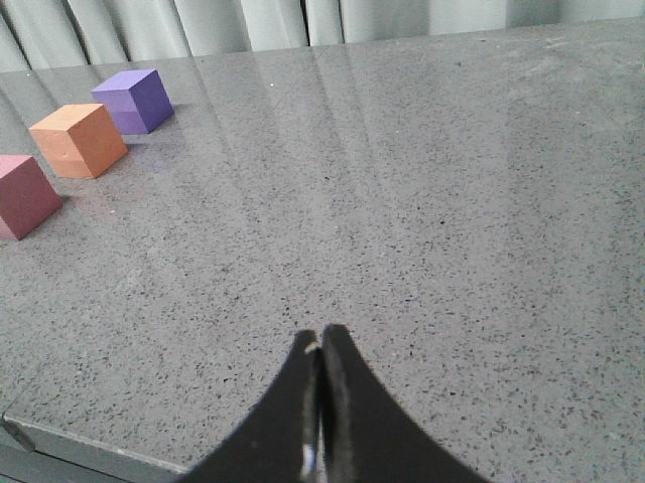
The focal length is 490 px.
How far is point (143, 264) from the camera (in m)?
0.409
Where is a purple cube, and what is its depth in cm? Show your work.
Position in the image: (135, 100)
Opposite edges: (118, 73), (154, 128)
Apparent span = √((154 - 118)² + (128 - 73)²) = 66 px
Real span ≈ 8.6 cm
Depth = focal length × real span / apparent span = 490 × 8.6 / 66 = 63.8 cm
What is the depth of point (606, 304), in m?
0.273
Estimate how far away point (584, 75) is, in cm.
48.7
